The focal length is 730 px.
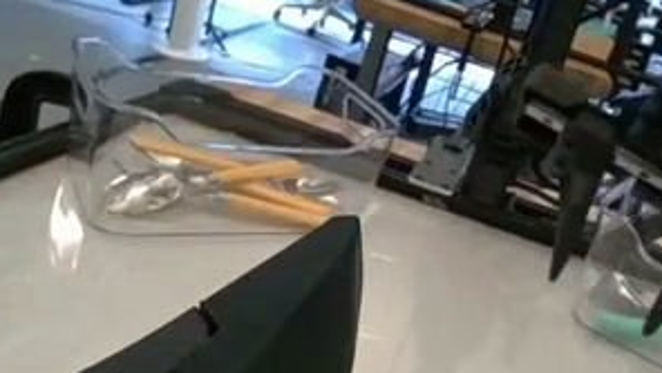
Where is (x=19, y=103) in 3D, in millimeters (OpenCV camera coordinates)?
(-289, -80, 733)

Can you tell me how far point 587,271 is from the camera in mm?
675

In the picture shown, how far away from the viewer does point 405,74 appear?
2.768 meters

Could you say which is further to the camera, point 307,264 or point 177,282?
point 177,282

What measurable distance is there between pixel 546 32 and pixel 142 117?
0.376 m

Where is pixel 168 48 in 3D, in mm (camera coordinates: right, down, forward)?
(-771, -681, 3649)

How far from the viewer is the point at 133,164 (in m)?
0.620

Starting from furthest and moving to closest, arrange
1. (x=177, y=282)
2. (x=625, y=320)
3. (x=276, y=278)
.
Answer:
1. (x=625, y=320)
2. (x=177, y=282)
3. (x=276, y=278)

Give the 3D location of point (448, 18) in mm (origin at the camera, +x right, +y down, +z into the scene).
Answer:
(327, -467, 1964)

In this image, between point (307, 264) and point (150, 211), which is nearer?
point (307, 264)

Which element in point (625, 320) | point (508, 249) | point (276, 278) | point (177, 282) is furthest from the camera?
point (508, 249)

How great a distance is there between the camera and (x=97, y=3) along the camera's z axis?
4.117m

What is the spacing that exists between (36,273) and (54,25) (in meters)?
3.453

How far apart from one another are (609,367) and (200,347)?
21.65 inches

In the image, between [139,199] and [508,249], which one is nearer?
[139,199]

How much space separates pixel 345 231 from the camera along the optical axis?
3.99 inches

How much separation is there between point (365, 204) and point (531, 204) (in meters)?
0.191

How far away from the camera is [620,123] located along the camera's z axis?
36.4 cm

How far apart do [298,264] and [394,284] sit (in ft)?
1.694

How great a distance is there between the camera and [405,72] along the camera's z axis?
273.8 centimetres

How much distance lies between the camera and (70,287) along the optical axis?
1.663ft

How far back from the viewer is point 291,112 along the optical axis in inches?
33.12

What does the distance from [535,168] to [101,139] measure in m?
0.423
